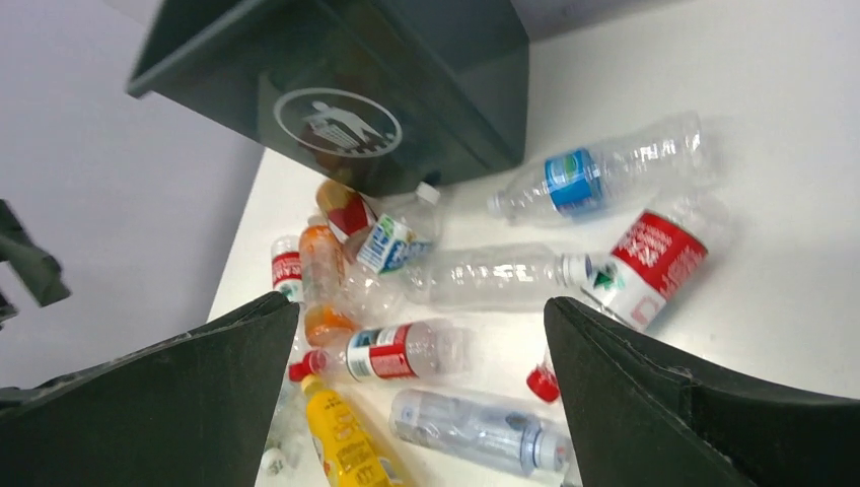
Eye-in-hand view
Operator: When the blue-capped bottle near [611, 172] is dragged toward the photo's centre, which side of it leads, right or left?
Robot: Left.
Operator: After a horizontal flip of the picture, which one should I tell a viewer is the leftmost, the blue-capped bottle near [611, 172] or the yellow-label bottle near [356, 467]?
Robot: The blue-capped bottle.
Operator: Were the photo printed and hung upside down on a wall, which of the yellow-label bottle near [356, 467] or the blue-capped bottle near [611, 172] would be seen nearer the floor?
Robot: The blue-capped bottle.
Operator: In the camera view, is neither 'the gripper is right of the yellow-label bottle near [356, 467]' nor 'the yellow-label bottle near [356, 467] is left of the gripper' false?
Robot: Yes.
